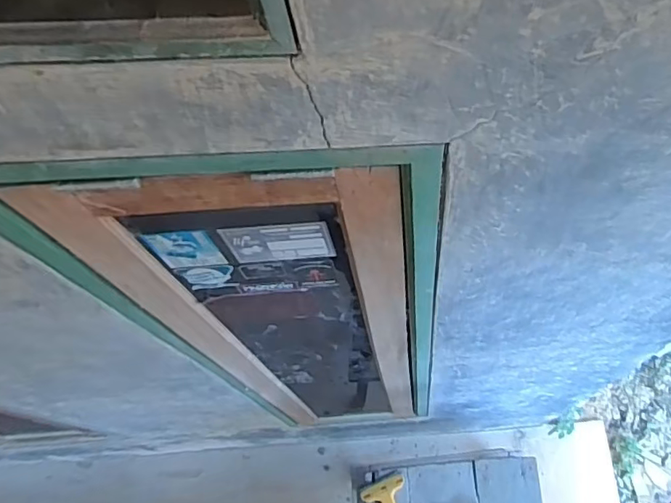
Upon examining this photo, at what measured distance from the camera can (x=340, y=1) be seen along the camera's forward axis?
1.173 feet

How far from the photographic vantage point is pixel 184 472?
2.106m

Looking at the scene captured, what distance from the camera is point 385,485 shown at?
111.8cm

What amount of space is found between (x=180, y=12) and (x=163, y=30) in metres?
0.017

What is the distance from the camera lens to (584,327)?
95.9 cm

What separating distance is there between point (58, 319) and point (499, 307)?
677 millimetres

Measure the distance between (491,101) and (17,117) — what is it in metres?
0.378

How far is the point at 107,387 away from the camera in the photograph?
1261mm

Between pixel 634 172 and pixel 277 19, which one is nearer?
pixel 277 19

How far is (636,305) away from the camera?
861 millimetres

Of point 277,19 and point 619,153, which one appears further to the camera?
point 619,153

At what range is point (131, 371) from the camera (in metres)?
1.156

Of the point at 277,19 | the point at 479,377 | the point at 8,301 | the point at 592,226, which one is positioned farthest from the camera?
the point at 479,377

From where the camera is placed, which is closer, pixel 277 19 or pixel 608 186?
pixel 277 19

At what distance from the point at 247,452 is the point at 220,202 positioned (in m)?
1.742

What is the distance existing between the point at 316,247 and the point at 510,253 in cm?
25.9

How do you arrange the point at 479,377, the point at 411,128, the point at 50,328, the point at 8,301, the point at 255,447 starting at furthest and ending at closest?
the point at 255,447, the point at 479,377, the point at 50,328, the point at 8,301, the point at 411,128

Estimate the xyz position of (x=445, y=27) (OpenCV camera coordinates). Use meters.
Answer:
(0.080, -0.159, 0.370)

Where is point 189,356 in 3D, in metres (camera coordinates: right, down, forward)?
(-0.267, 0.201, 1.060)

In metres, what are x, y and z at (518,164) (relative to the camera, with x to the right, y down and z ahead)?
(0.186, -0.088, 0.509)

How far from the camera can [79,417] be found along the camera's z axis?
4.714 feet

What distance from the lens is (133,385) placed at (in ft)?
3.986

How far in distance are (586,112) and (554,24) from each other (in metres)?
0.106
